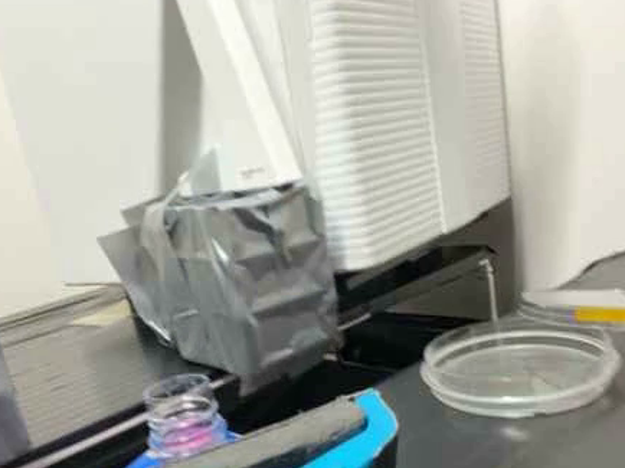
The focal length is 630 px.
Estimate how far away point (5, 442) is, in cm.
34.9
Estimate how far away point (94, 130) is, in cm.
57.9
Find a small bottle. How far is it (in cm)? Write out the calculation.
Pixel: (186, 426)
Endpoints: (148, 422), (218, 408)
Span in pixels = √((218 − 148)² + (422 − 408)²) = 71 px
Actual span ≈ 3.6 cm
Depth = focal length × actual span / span in pixels = 630 × 3.6 / 71 = 31.9 cm
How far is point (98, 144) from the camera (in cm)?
58.3
